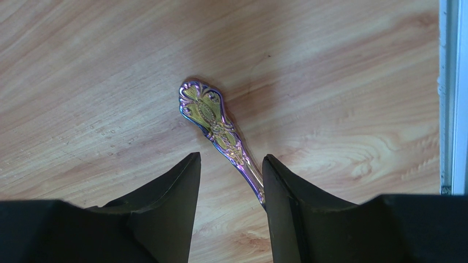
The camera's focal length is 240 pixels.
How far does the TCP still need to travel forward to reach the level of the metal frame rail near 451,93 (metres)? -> About 0.024m, forward only.
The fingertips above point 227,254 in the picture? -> Yes.
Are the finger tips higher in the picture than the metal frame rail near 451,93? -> No.
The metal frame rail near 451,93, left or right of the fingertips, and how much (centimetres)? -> Estimate: 13.2cm right.
